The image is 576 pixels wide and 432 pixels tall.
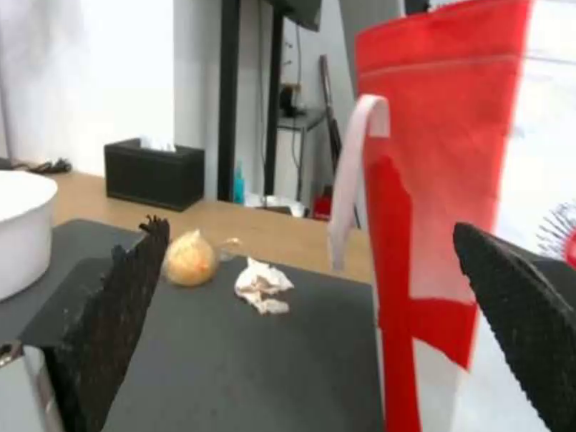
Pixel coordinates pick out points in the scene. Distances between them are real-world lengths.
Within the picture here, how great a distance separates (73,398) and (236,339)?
0.376 m

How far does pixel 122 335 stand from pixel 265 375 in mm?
318

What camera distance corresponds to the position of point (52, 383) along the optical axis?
0.237 ft

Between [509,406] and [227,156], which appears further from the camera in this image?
[227,156]

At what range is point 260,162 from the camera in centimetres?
168.8

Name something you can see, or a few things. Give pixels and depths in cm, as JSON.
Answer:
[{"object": "takeout bag", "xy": [443, 188], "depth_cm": 21.5}]

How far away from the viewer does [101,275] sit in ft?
0.293

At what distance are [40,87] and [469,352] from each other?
45.03 inches

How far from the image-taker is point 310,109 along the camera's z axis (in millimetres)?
2512

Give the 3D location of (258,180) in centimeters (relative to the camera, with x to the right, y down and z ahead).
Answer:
(-14.3, -12.8, 167.6)

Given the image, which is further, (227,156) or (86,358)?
(227,156)

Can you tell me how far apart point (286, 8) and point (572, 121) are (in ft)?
3.758

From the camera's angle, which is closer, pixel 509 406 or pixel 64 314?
pixel 64 314

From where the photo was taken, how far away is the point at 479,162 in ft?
0.643

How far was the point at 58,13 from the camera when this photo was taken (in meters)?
0.904

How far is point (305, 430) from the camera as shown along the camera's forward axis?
0.335 m

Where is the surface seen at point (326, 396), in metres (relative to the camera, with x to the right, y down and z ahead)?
(0.042, 0.147, 0.373)

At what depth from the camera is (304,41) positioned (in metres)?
2.872
